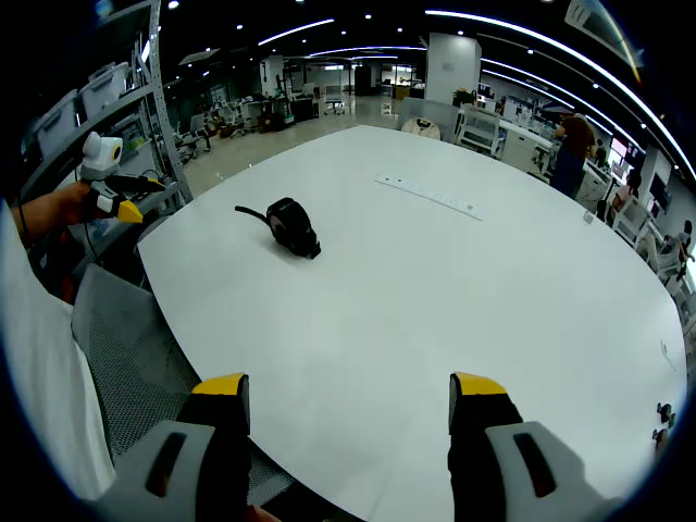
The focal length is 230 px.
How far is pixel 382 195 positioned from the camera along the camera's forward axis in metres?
0.53

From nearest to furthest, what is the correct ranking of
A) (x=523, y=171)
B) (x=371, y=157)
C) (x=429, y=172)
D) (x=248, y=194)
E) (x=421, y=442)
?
1. (x=421, y=442)
2. (x=248, y=194)
3. (x=429, y=172)
4. (x=371, y=157)
5. (x=523, y=171)

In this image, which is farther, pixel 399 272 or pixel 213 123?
pixel 213 123

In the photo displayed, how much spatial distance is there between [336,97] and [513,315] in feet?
20.97

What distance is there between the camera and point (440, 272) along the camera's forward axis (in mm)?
363

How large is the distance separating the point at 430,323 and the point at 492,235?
0.924 ft

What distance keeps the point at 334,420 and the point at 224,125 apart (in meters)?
5.62

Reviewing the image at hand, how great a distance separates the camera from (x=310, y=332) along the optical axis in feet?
0.97

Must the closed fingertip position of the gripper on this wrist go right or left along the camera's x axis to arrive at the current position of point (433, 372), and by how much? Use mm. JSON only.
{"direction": "right", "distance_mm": 96}

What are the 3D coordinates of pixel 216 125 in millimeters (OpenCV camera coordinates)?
(-2998, -3162, 3707)

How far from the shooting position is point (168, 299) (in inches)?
12.83

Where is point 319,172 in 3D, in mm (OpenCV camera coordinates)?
(-99, -283, 632)

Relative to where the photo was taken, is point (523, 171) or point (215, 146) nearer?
point (523, 171)

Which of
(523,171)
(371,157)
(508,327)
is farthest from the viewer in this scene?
(523,171)

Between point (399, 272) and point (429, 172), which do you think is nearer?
point (399, 272)

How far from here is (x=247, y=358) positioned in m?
0.27

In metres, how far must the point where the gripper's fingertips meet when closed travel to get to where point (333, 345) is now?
0.16

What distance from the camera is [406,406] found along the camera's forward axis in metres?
0.23

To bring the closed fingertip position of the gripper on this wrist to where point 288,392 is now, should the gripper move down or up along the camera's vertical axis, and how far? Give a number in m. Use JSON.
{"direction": "down", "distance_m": 0.085}

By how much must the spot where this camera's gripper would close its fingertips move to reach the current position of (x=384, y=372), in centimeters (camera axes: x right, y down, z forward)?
(3.4, 6.4, 13.1)

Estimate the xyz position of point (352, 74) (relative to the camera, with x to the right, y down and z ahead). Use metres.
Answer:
(0.006, -5.271, 4.608)

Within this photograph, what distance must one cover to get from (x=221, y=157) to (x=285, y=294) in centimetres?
396.9

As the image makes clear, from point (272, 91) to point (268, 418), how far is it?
592.5 centimetres

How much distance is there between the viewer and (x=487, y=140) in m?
2.23

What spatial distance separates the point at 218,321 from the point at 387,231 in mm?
339

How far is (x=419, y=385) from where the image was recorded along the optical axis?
0.797 ft

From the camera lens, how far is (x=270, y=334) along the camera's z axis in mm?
291
